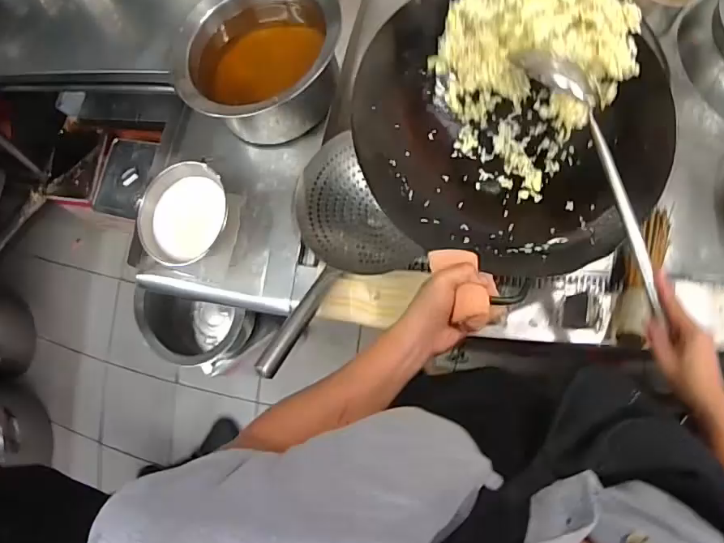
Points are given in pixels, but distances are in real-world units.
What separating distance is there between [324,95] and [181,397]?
123.1cm

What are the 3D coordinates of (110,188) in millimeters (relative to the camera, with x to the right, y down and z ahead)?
(-770, -210, 1361)

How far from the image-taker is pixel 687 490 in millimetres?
229

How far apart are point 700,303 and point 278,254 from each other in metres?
0.657

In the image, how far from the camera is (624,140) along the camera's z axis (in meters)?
0.619

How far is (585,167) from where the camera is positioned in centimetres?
65.3

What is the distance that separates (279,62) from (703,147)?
82.0 cm

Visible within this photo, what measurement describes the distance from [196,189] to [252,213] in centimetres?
10.8

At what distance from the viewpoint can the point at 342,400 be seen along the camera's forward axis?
0.488 m

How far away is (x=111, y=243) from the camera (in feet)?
5.567

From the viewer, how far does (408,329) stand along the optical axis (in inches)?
21.19

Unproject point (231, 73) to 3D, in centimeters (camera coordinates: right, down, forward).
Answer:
(-24.2, -33.1, 81.0)

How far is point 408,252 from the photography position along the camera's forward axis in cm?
82.8

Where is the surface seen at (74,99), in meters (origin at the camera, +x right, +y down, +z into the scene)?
(-1.063, -0.538, 1.498)

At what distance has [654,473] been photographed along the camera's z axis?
24.4cm

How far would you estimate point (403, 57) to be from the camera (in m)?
0.658

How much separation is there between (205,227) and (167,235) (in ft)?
0.261

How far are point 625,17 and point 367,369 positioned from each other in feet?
1.774
